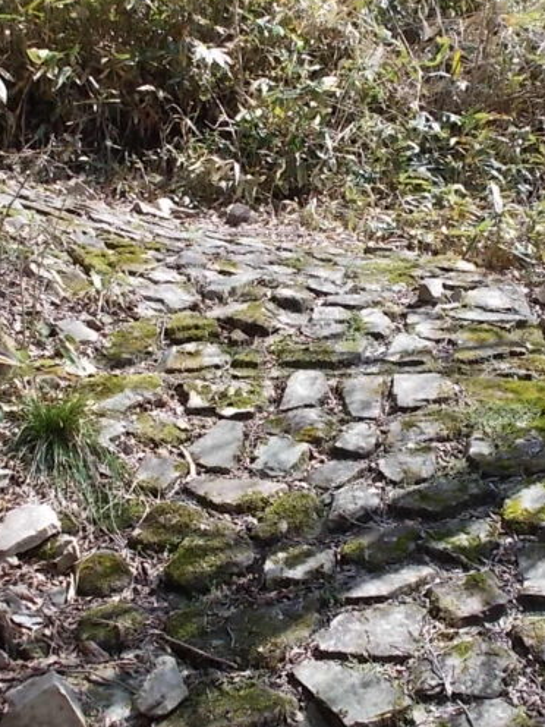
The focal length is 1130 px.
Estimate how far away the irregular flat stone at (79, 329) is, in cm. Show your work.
Edge pixels: (58, 321), (98, 342)
True span ≈ 16.6 cm
Span in the image = √((98 - 58)² + (342 - 321)²) = 45 px
Depth = focal length · true span / span in the image = 1130 · 16.6 / 45 = 416.8 cm
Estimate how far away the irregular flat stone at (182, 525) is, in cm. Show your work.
Edge pixels: (129, 543), (224, 519)
True span ≈ 25.0 cm
Span in the image = √((224 - 129)² + (543 - 519)²) = 98 px
Depth = focal length · true span / span in the image = 1130 · 25.0 / 98 = 288.3 cm
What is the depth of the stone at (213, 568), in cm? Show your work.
Edge pixels: (161, 583), (250, 541)
True span ≈ 23.9 cm
Span in the image = √((250 - 161)² + (583 - 541)²) = 98 px
Depth = focal length · true span / span in the image = 1130 · 23.9 / 98 = 275.6 cm
